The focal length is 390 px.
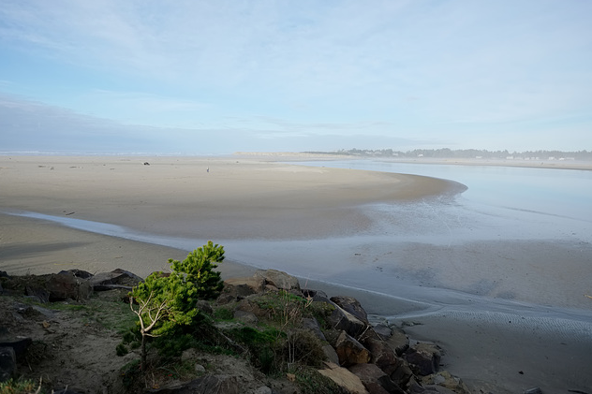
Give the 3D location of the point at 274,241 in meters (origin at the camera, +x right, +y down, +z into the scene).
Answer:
(-0.78, 1.66, 14.33)

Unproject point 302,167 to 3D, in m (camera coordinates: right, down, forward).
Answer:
(0.87, -4.08, 54.46)

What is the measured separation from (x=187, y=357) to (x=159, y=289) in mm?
862

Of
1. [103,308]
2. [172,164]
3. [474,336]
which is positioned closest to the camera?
[103,308]

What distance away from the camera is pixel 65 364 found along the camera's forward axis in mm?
4073

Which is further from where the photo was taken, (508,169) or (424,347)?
(508,169)

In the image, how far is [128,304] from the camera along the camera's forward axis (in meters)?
6.53

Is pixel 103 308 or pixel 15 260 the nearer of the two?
pixel 103 308

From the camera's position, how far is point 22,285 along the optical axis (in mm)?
6453

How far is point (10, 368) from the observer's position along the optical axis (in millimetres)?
3409

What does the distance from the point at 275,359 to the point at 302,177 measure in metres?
33.9

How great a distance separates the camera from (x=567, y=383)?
20.2 ft

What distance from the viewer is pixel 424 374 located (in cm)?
626

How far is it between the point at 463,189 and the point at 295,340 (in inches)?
1193

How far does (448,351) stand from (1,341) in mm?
6780

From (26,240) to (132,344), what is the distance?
10957mm

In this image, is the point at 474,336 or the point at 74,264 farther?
the point at 74,264

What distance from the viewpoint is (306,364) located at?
5.03 m

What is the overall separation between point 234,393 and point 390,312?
18.8 ft

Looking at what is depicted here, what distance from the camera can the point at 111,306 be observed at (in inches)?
247

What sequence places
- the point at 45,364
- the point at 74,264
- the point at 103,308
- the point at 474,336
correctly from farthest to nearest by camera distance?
the point at 74,264, the point at 474,336, the point at 103,308, the point at 45,364

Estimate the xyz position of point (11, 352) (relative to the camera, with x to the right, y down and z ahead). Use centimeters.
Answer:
(-260, 142, 356)

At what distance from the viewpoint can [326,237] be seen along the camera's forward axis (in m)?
15.2
